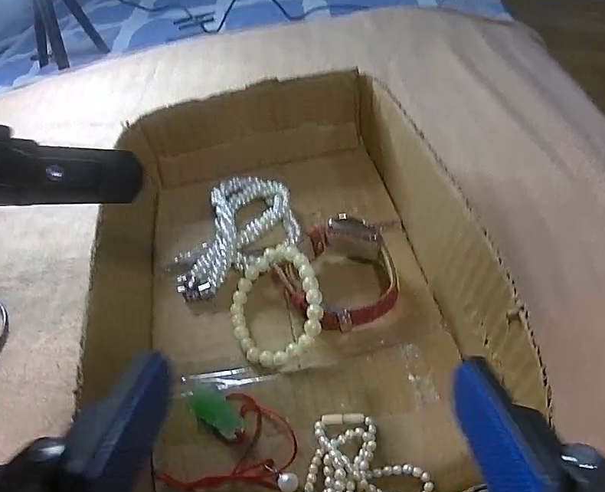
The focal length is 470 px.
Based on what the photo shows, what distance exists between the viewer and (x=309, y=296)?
0.226 meters

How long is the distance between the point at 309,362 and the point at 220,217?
98 mm

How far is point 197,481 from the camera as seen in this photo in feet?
0.617

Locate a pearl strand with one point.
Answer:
[352, 469]

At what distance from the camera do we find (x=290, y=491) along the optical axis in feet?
0.600

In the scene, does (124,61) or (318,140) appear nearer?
(318,140)

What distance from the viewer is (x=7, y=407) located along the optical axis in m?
0.230

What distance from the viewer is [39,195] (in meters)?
0.128

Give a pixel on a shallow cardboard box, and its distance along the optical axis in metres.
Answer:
(465, 220), 0.205 metres

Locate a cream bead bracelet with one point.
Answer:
[276,352]

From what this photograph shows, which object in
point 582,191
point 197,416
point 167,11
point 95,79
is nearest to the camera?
point 197,416

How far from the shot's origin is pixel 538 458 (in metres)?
0.071

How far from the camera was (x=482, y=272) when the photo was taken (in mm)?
195

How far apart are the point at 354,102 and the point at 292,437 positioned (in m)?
0.222

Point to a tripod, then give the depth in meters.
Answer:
(52,19), 0.497 meters

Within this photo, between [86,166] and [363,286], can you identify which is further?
[363,286]

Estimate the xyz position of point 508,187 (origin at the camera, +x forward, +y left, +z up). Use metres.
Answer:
(0.300, -0.141, 0.039)

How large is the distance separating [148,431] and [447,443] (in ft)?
0.477

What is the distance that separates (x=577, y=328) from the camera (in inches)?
8.86

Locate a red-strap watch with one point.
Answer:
(357, 270)

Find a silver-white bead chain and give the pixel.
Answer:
[239, 226]

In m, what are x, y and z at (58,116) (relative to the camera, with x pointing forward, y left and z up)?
(0.448, 0.264, 0.138)

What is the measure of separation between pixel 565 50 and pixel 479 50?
0.945 meters
